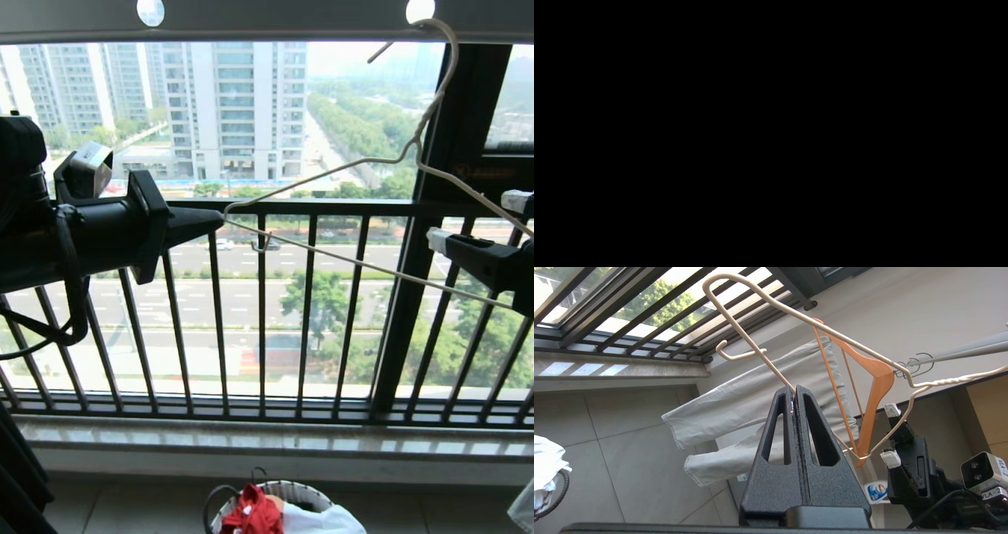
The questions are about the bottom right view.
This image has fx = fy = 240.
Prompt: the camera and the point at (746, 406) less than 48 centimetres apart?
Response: No.

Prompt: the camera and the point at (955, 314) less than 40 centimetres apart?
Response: No.

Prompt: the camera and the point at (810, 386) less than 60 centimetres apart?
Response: No.

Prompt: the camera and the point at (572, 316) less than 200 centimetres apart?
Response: Yes.

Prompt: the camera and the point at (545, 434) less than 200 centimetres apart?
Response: Yes.

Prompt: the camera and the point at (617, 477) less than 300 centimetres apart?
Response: Yes.

